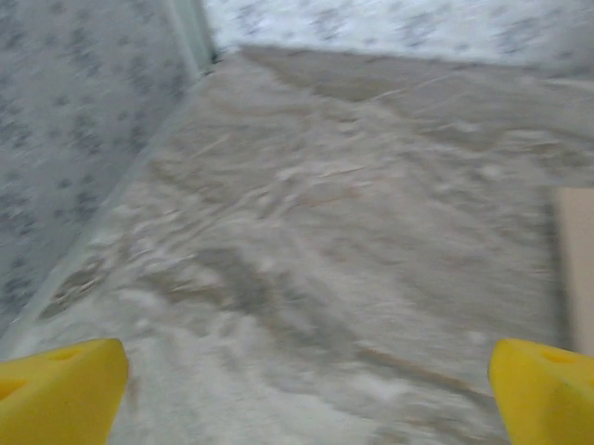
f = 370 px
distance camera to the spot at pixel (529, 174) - 14 in
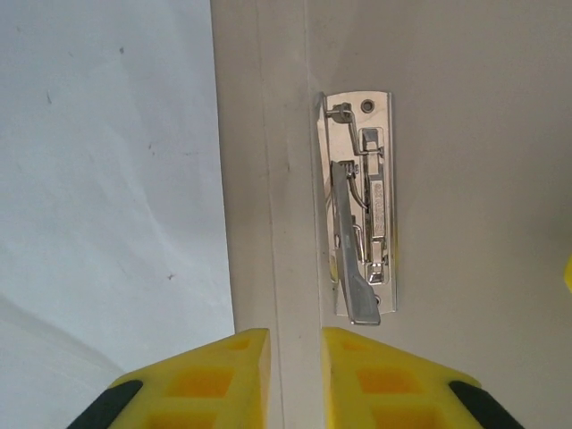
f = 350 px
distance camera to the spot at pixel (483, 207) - 6 in
